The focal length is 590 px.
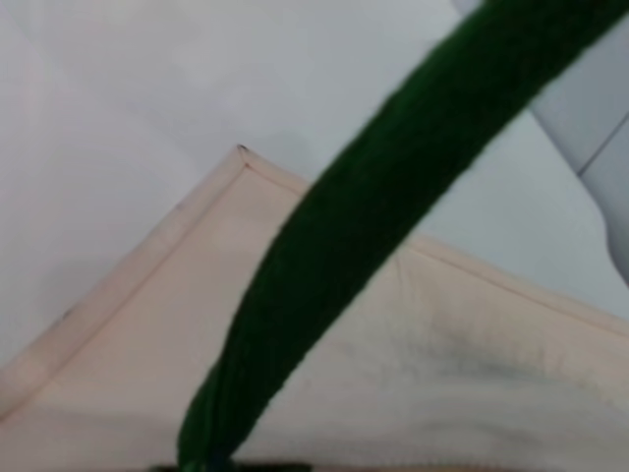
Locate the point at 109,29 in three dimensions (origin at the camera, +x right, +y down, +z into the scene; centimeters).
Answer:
(-15.7, -15.4, 44.5)

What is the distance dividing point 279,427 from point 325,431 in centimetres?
2.2

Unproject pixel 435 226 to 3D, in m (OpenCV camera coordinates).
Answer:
(0.076, -0.007, 0.395)

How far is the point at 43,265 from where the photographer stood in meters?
0.292

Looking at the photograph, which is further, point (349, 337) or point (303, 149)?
point (303, 149)

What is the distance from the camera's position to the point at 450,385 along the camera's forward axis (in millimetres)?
314

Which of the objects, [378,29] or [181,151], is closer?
[181,151]

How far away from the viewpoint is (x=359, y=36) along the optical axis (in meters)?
0.536

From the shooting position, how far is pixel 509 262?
39.1cm

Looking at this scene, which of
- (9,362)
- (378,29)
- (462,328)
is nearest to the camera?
(9,362)

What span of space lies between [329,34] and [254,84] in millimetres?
116

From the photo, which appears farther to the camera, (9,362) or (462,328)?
(462,328)

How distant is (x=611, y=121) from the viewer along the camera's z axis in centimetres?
46.1

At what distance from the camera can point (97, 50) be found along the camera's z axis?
1.390ft

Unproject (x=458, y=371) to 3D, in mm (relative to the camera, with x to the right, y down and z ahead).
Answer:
(74, 72, 321)

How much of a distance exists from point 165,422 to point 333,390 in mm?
81

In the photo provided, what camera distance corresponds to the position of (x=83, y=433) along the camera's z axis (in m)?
0.252

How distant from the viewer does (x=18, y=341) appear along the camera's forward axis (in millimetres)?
261

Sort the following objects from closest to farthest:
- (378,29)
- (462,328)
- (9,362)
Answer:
(9,362)
(462,328)
(378,29)

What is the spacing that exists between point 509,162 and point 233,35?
24.2 centimetres

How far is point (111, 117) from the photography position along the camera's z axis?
0.379 metres

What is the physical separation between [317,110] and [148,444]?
0.894ft

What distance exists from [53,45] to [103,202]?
0.506 feet
